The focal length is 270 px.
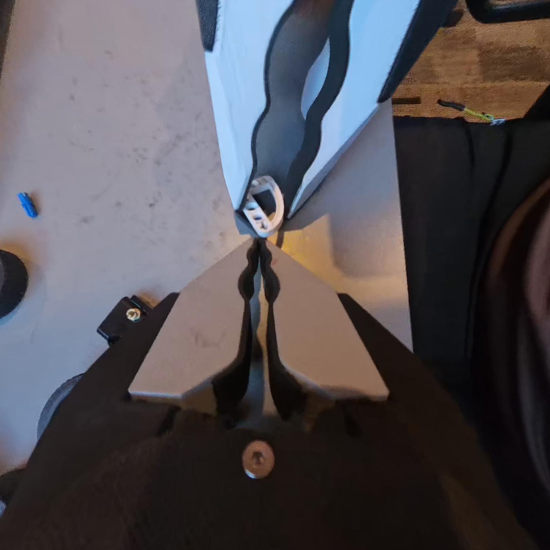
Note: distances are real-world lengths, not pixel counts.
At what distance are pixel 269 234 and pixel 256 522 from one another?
111 millimetres

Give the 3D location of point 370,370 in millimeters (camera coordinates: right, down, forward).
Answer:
(24, 24, 72)

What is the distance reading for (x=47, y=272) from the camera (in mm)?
152

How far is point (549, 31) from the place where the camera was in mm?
1003

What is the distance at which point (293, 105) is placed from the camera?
17.3cm

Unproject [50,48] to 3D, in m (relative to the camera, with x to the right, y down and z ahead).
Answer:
(-0.162, -0.164, 0.185)

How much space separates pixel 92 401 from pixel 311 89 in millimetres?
164

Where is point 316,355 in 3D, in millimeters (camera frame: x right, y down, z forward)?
(11, 21, 75)

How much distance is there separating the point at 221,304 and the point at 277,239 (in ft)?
0.242

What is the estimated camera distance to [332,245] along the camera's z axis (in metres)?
0.154

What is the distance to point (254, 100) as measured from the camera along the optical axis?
103mm

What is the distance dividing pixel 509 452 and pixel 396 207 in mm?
202

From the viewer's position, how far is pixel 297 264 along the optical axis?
111 mm

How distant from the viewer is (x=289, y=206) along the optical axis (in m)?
0.140

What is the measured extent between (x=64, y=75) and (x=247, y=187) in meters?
0.175

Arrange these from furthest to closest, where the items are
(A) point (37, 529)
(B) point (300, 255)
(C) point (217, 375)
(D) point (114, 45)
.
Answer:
(D) point (114, 45) → (B) point (300, 255) → (C) point (217, 375) → (A) point (37, 529)

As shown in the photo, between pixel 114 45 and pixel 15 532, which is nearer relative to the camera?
pixel 15 532

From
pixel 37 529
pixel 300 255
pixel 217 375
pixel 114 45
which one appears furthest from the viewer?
pixel 114 45

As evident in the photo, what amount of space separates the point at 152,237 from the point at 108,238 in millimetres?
26

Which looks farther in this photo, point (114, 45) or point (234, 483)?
point (114, 45)

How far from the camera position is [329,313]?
3.49 inches

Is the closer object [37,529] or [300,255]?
[37,529]

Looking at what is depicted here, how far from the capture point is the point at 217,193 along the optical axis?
16.1 centimetres
